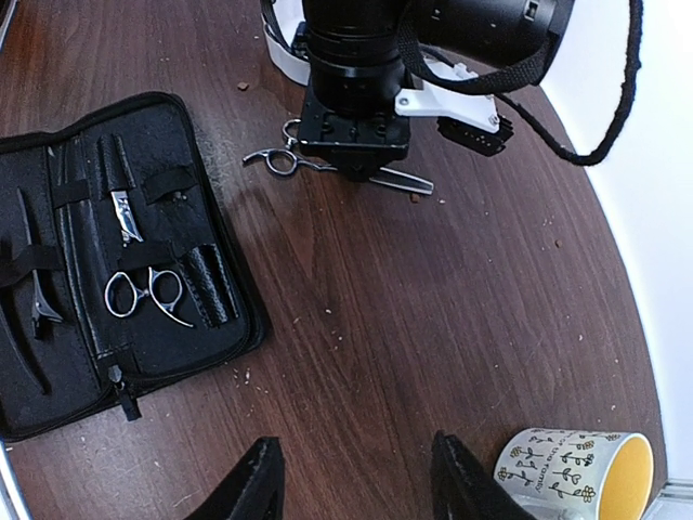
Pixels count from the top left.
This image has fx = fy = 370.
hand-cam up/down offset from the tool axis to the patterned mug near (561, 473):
down by 138 millimeters
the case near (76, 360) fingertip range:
209 millimeters
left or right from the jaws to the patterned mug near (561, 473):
right
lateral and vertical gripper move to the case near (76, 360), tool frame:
left by 185 millimeters and down by 51 millimeters
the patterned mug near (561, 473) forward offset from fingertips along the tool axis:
62 millimeters
